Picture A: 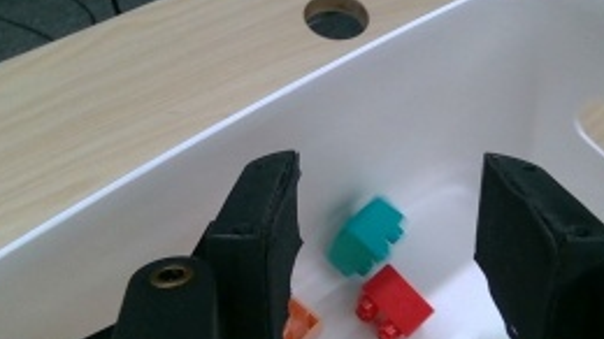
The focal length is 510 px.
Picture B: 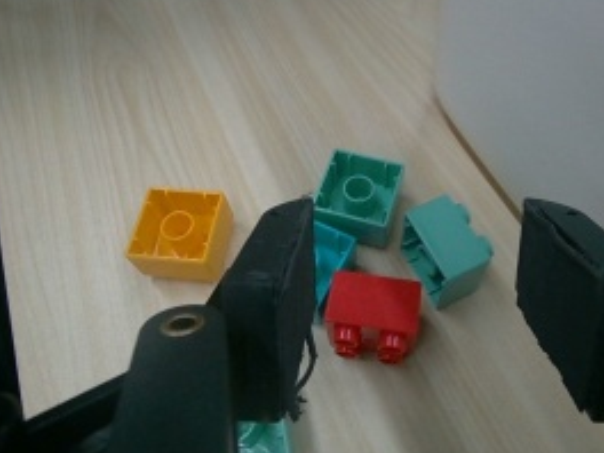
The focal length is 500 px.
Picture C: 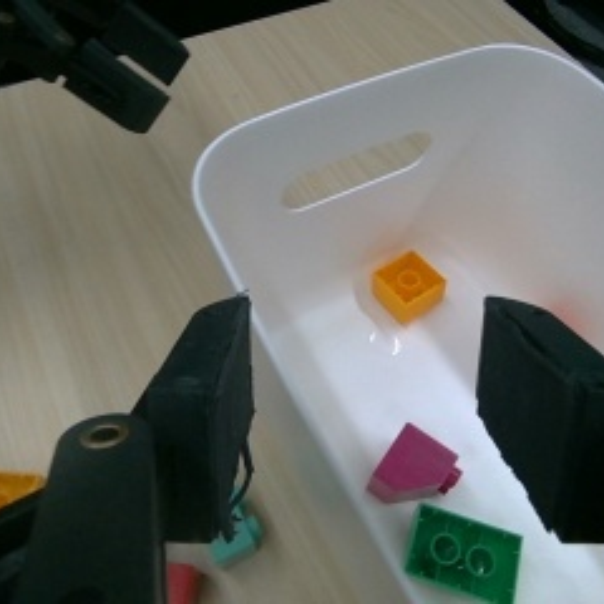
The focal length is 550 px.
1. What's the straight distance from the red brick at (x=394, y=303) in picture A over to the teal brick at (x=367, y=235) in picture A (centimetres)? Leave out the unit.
3.4
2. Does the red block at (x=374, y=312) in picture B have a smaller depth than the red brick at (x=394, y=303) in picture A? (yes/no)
yes
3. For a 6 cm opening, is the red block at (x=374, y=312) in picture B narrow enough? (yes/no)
yes
